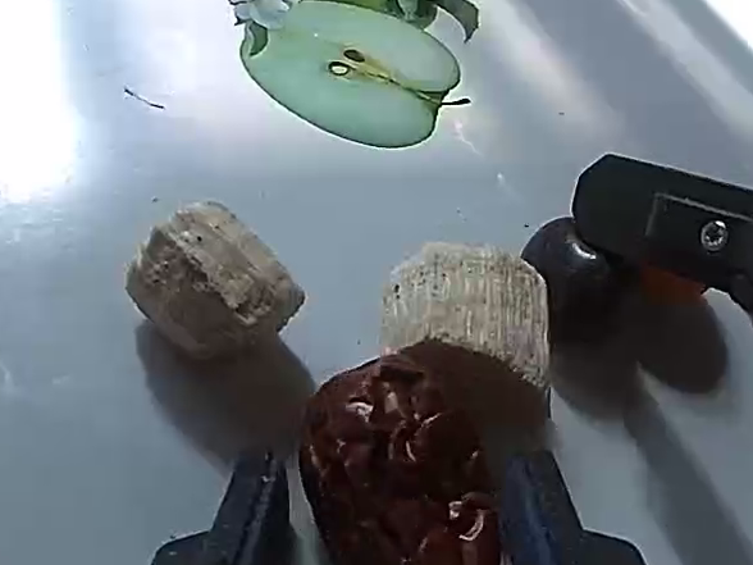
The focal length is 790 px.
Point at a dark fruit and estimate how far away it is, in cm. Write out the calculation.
Location: (582, 285)
Endpoints: (557, 218), (601, 333)
Size in the image = √((601 − 557)² + (333 − 218)²) = 123 px
Actual size ≈ 2.5 cm
Distance from the camera = focal length × actual size / size in the image = 790 × 2.5 / 123 = 16.1 cm
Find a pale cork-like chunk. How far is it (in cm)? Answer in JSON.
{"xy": [205, 278], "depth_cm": 12.0}
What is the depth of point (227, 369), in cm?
13.7
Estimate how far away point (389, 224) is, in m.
0.17
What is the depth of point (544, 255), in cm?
15.8
